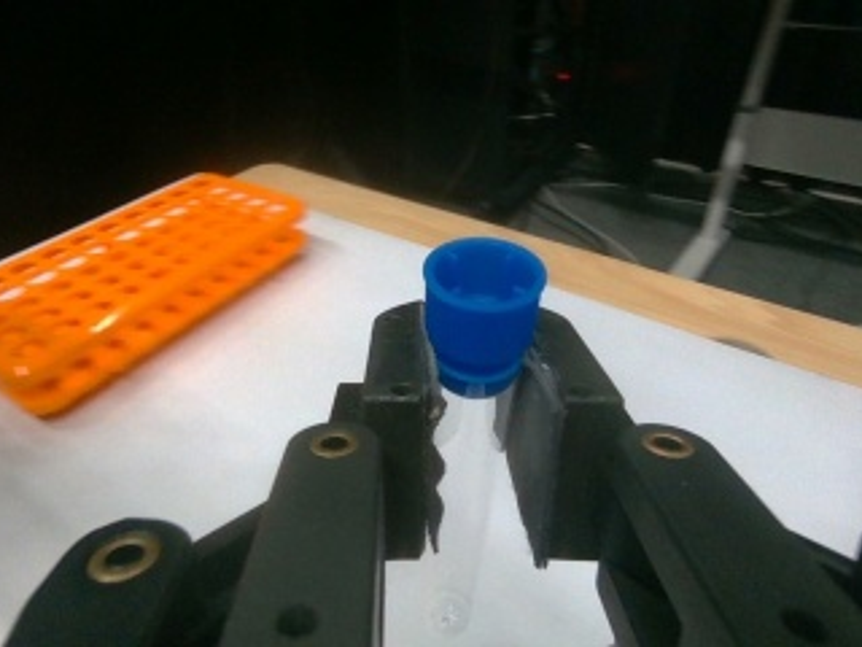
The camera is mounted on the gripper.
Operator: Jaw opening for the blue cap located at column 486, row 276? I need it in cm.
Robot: 1.5 cm
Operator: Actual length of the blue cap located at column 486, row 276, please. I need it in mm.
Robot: 22 mm
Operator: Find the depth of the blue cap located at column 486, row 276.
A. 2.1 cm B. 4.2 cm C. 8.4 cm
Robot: C
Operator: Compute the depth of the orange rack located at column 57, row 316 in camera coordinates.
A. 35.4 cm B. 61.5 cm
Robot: A
